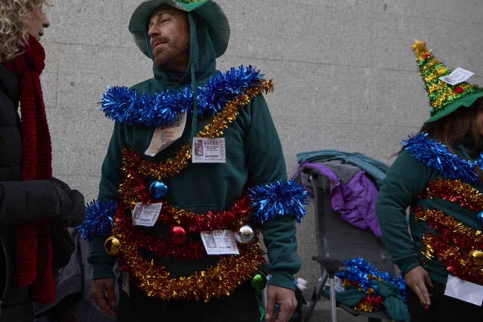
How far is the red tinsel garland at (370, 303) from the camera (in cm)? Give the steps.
Edge pixels: (353, 306), (383, 305)
Actual size ≈ 18.6 cm
Size in the image = √((383 - 353)² + (306 - 305)²) = 30 px
Focal length ≈ 530 px
Depth = focal length × actual size / size in the image = 530 × 18.6 / 30 = 328.6 cm
